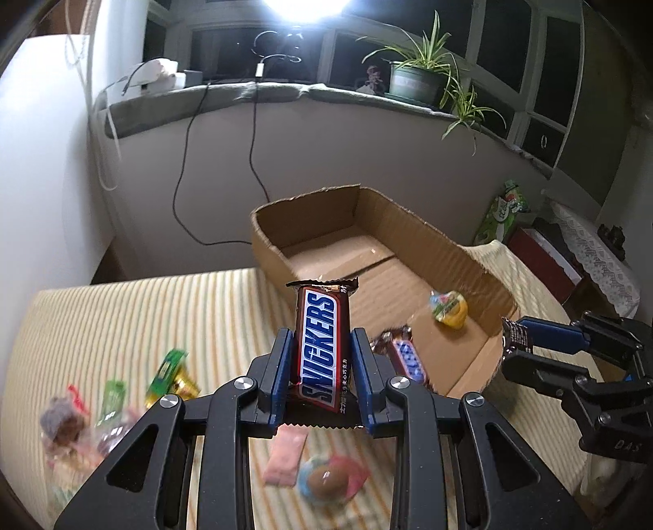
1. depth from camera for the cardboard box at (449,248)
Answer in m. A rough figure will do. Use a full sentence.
The cardboard box at (449,248) appears at a camera distance of 0.26 meters.
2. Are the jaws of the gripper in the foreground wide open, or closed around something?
Closed around something
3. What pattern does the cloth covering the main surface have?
Stripes
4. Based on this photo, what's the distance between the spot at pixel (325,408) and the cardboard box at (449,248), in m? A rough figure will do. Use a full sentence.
Going straight from the spot at pixel (325,408) to the cardboard box at (449,248) covers 0.23 meters.
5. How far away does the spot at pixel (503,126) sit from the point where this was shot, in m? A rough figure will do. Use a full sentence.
The camera is separated from the spot at pixel (503,126) by 1.31 meters.
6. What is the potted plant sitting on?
The windowsill
